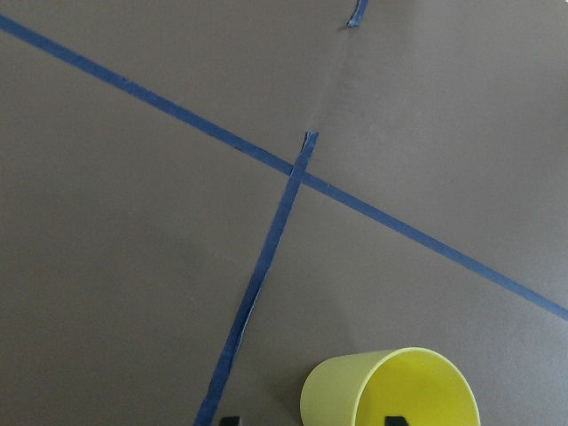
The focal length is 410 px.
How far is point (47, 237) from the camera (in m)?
0.233
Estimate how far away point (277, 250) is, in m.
0.281
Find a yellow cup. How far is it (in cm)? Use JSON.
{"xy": [359, 390], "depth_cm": 18.8}
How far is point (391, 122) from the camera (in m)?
0.348
